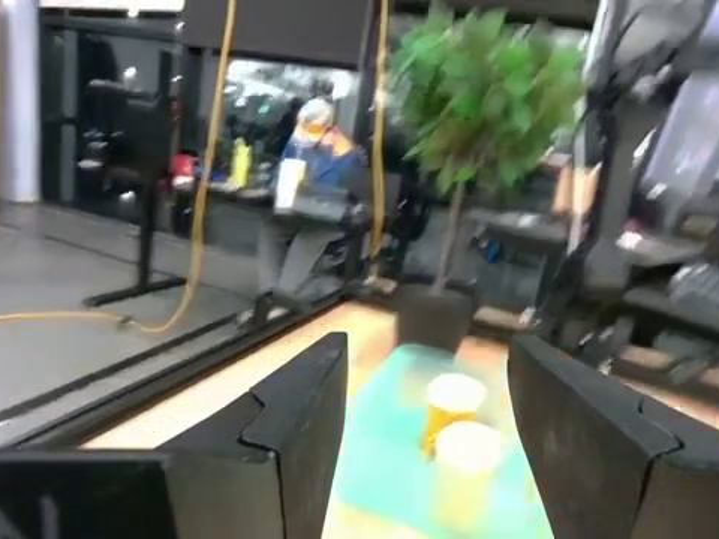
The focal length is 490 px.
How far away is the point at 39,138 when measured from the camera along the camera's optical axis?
4.743 m

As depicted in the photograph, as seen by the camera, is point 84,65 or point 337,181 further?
point 84,65

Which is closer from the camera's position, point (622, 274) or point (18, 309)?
point (622, 274)

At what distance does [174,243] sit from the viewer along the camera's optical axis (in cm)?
424.6

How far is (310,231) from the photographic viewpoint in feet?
7.981

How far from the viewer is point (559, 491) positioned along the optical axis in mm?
78

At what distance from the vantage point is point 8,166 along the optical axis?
463.8 centimetres

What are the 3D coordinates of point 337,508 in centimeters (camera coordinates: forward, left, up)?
(35.2, 1.5, -17.4)

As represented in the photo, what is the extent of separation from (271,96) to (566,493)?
400.6cm

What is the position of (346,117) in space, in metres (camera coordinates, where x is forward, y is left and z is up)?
(3.408, 0.083, 1.063)

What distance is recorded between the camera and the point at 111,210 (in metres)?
4.829

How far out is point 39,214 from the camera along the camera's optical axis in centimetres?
466.6

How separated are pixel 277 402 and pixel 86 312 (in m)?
3.067

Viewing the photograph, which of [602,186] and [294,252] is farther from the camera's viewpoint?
[294,252]

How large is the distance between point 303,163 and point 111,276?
1.865 m

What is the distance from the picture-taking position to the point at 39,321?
2.540 m

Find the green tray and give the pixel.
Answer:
(418, 415)

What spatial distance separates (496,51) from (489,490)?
0.415 metres
